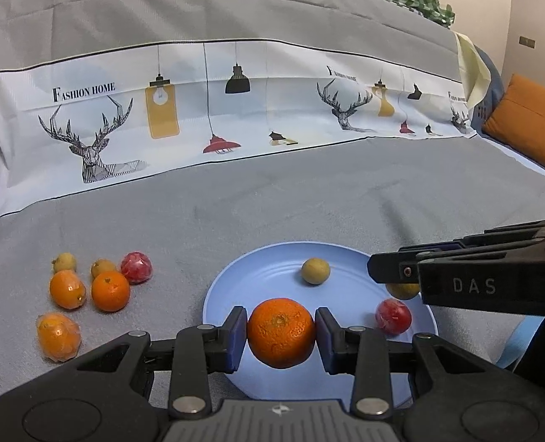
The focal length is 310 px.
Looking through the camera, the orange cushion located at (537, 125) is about 976 millimetres away.
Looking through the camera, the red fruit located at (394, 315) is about 241 millimetres away.
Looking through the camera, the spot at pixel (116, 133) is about 537 millimetres away.
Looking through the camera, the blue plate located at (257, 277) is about 299 millimetres away.
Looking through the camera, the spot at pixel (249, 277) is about 294 millimetres away.
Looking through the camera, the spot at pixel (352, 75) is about 760 millimetres away.
